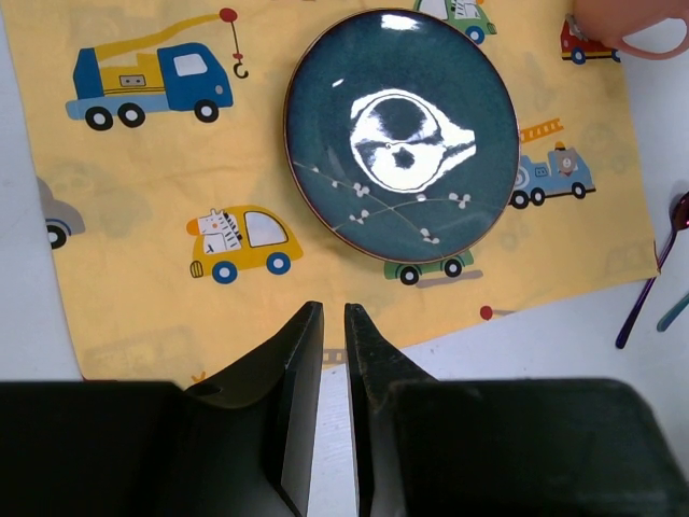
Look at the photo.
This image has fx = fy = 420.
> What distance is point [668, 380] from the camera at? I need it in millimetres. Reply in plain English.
Seen from the camera, point [668, 380] lies at a depth of 465 millimetres.
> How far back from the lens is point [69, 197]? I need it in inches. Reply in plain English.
In camera coordinates, point [69, 197] has a depth of 11.8 inches.
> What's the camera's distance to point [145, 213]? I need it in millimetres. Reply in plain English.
Point [145, 213] sits 313 millimetres from the camera.
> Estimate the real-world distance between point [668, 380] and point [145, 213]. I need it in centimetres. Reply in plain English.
The 3D distance between point [668, 380] and point [145, 213] comes to 55.7 centimetres.
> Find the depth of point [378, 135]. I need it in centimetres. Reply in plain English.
Relative to the camera, point [378, 135] sits at a depth of 36.1 centimetres.
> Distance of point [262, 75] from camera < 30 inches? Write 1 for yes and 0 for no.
1
